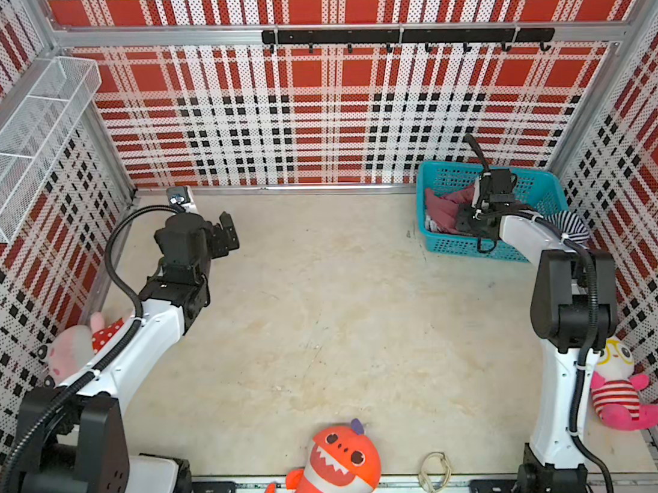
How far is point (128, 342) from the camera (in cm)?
52.1
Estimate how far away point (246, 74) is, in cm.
101.1
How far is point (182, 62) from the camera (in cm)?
97.7
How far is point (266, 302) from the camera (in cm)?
102.2
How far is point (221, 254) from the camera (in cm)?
79.6
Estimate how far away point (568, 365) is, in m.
0.61
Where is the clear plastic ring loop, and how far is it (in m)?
(437, 453), 0.797 m
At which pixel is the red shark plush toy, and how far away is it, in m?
(347, 453), 0.722 m
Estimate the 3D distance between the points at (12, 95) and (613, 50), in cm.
120.3
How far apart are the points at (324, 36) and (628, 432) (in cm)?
96.0
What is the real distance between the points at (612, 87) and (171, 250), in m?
1.00
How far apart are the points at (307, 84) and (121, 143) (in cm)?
51.9
